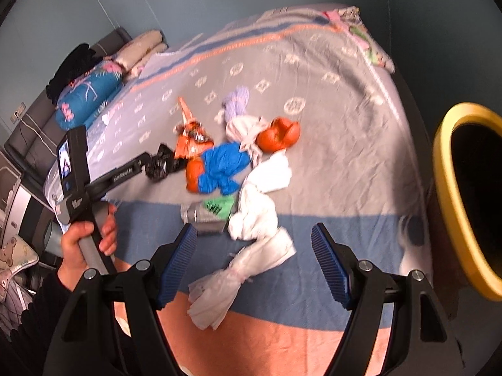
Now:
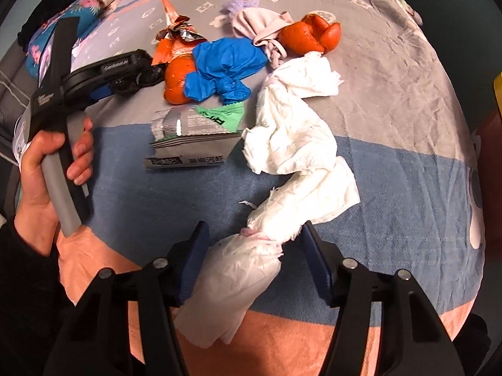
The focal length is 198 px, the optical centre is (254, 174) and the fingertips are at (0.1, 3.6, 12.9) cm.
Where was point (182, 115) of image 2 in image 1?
[197, 208]
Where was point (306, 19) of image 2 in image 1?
[273, 123]
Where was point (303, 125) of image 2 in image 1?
[262, 211]
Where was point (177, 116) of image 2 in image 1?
[194, 208]
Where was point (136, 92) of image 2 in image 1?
[165, 177]
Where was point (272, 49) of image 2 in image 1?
[252, 152]
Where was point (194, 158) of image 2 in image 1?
[204, 231]
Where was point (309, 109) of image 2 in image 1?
[268, 199]
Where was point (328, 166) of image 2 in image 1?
[271, 234]
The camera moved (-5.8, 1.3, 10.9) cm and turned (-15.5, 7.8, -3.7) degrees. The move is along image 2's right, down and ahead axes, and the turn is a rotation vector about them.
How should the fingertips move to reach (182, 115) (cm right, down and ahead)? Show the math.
Same point in image 1: (197, 208)
Lens distortion: too large to triangulate
Estimated depth ≈ 11.7 cm
Right of the camera ≈ -4.6 cm
Down from the camera ≈ -3.8 cm
From the fingertips = (right, down, depth) − fingertips = (-4.6, -3.8, 11.7) − (0.1, 3.6, 12.9) = (-4.7, -7.4, -1.2) cm
Between the fingers? no
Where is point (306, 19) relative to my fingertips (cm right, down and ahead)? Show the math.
Same point in image 1: (273, 123)
Lens distortion: too large to triangulate
Estimated depth ≈ 16.1 cm
Right of the camera ≈ 5.6 cm
Down from the camera ≈ -16.8 cm
From the fingertips = (right, down, depth) − fingertips = (5.6, -16.8, 16.1) − (0.1, 3.6, 12.9) = (5.5, -20.4, 3.2) cm
Between the fingers? no
